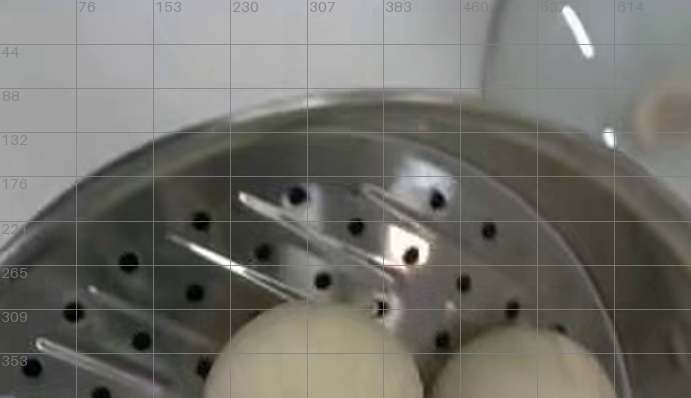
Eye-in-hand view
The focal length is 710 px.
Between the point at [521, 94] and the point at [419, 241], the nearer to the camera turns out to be the point at [419, 241].
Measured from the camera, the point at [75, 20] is 36.3 centimeters away.
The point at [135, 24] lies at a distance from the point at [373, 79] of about 13.4 centimeters.
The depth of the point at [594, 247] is 27.3 centimeters.
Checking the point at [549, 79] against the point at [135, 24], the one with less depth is the point at [135, 24].
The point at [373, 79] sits 41.2 centimeters from the camera.
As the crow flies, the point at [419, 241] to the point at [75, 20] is 22.1 centimeters.
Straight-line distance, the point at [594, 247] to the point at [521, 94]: 18.0 centimeters.
